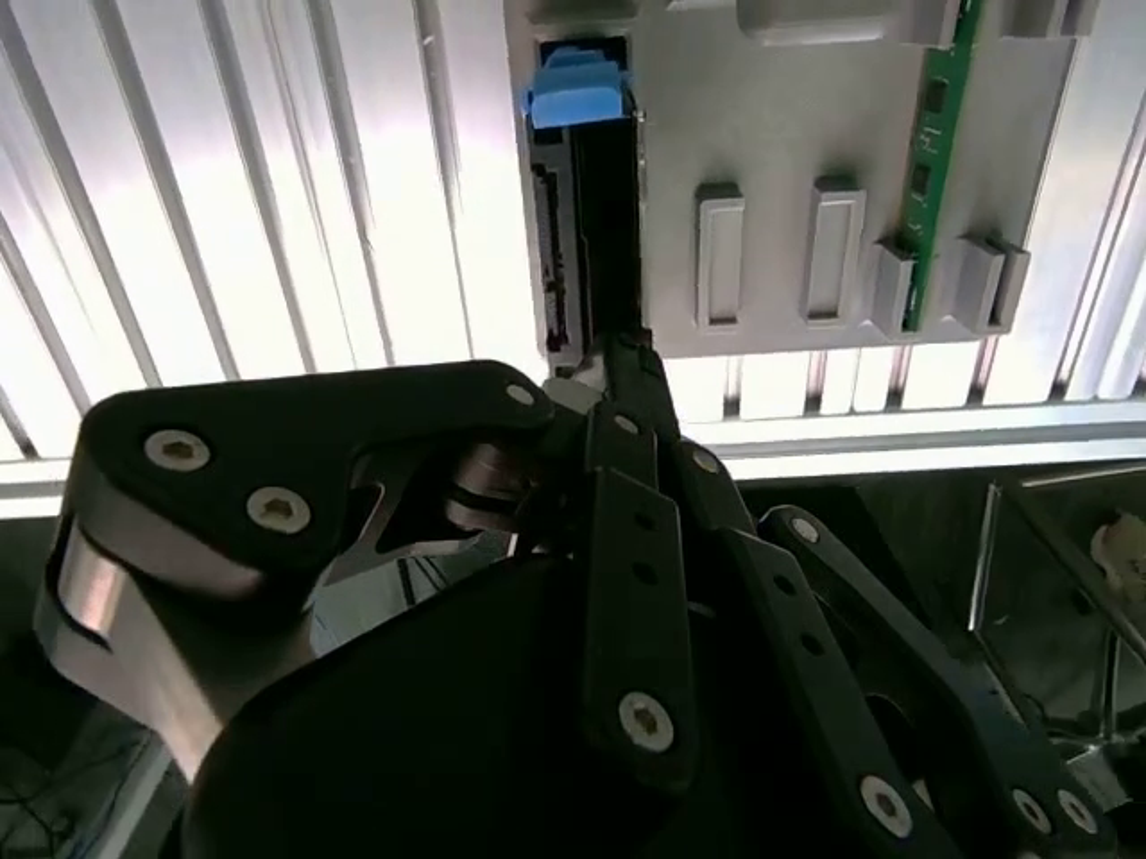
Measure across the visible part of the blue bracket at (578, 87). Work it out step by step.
Physical size ≈ 1.7 cm
Edges: (530, 87), (625, 87)
Size in pixels = 625 - 530 = 95 px
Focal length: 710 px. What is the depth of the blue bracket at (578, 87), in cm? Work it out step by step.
Distance = focal length · physical size / size in pixels = 710 · 1.7 / 95 = 12.7 cm
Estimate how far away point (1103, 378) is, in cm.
33.4
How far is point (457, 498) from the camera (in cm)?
10.9
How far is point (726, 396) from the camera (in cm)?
34.3
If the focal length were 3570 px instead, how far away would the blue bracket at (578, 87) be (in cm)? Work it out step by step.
Distance = focal length · physical size / size in pixels = 3570 · 1.7 / 95 = 63.9 cm
